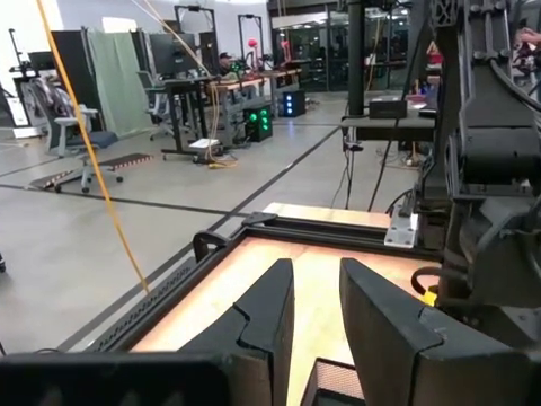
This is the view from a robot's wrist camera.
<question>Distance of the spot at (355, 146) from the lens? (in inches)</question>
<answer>The depth is 47 in.</answer>
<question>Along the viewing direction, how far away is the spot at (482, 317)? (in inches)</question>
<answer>That's 14 in.</answer>
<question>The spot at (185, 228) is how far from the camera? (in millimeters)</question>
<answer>It's 2897 mm away.</answer>
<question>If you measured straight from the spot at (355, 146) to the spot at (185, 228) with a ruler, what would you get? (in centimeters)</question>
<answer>Looks like 199 cm.</answer>
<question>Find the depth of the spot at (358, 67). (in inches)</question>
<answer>Approximately 43 in.</answer>
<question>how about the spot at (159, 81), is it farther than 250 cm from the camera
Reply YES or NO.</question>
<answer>YES</answer>
